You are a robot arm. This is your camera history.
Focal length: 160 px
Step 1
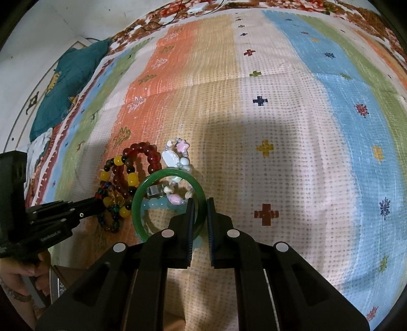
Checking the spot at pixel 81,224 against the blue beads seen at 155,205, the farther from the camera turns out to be the spot at pixel 81,224.
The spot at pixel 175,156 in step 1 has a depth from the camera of 147 millimetres.
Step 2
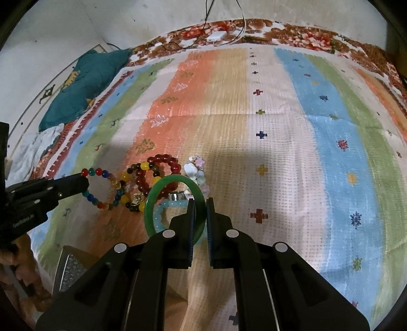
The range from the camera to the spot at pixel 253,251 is 63 millimetres.
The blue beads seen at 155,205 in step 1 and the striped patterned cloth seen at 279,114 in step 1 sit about 152 millimetres from each other.
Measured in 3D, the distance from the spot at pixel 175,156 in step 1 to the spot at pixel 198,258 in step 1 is 94 millimetres.
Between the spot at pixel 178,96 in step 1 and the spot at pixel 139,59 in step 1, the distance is 280 millimetres.
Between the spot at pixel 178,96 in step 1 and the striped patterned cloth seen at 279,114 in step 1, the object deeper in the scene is the spot at pixel 178,96 in step 1.
